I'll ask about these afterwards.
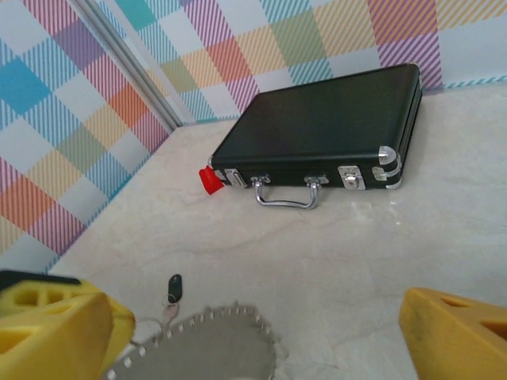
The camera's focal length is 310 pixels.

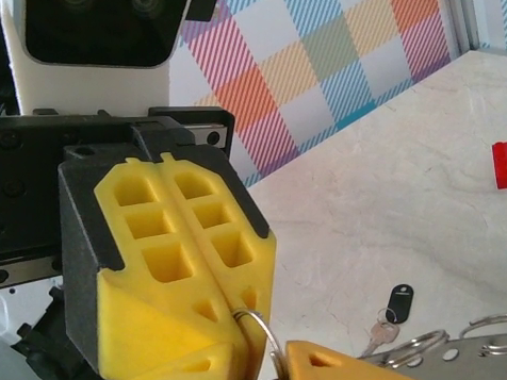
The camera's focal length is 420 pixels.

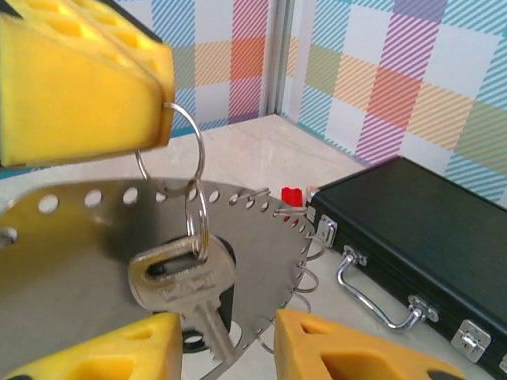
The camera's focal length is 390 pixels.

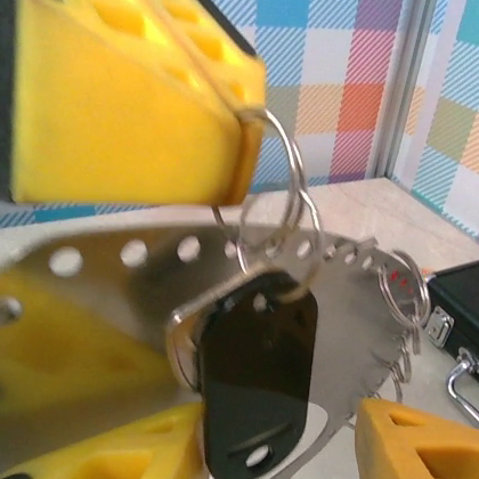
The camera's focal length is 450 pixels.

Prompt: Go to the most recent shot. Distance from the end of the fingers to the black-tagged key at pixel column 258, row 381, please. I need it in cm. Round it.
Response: 1

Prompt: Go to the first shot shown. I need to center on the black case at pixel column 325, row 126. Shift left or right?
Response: right

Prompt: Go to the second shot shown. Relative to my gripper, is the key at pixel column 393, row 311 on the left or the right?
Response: right

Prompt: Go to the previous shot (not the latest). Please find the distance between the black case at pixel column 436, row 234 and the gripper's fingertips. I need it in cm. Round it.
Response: 45

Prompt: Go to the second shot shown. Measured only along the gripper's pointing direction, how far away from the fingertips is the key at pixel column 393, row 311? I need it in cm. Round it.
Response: 26

